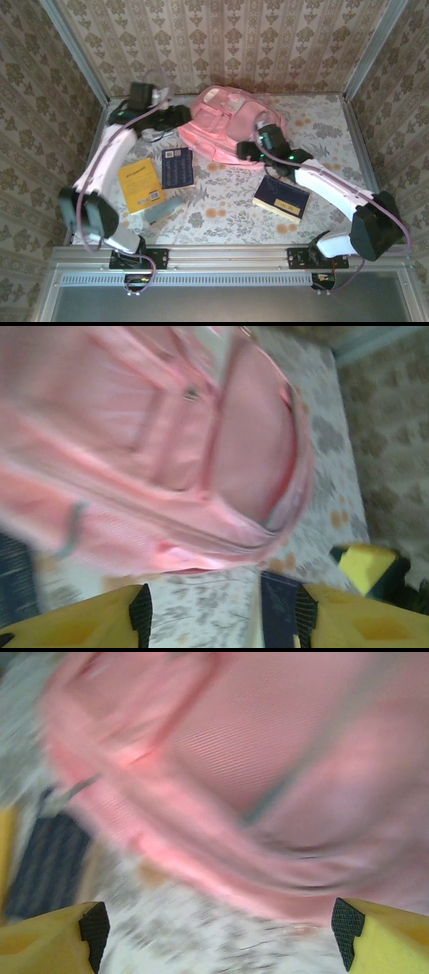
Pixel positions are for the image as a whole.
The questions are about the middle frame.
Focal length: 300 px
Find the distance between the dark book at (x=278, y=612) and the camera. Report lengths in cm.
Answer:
45.4 cm.
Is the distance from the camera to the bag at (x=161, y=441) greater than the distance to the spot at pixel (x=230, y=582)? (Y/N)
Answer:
N.
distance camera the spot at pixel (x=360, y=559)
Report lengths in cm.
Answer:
32.3 cm.
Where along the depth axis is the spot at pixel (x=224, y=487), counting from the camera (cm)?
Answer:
30.3 cm.
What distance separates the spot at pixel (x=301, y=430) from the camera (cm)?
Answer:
39.0 cm.
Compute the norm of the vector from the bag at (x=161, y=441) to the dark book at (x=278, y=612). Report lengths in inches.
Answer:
12.9 in.
